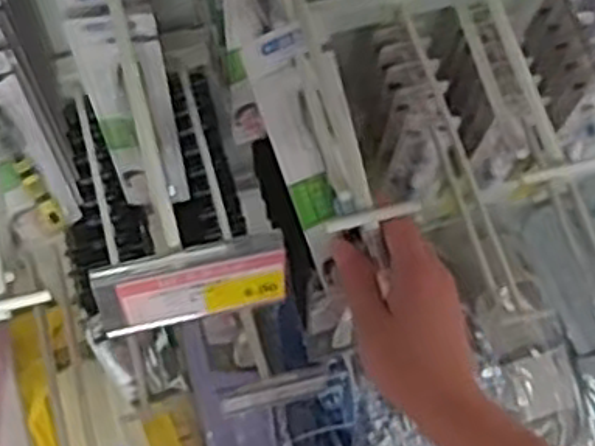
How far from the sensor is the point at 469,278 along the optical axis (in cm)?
129.8

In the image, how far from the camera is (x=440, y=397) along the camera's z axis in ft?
1.710

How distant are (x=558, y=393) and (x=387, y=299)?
2.711 feet

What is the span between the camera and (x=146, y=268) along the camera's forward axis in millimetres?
381

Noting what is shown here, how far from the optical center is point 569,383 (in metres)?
1.306

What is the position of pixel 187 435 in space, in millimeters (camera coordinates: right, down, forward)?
(-144, 279, 1222)

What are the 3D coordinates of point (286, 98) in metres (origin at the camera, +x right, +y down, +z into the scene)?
(-0.006, -0.063, 0.499)

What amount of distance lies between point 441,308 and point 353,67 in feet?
1.290

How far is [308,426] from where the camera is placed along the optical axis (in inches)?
48.86

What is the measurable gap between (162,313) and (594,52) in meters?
0.521

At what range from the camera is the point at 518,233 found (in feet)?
4.423

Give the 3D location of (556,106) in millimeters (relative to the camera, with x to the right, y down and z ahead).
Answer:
(219, -97, 840)

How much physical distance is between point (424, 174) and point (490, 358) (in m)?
0.537

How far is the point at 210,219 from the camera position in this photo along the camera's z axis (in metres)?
0.722

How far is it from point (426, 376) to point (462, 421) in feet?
0.106

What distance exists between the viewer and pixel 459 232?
4.232 ft

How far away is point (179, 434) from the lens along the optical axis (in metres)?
1.228
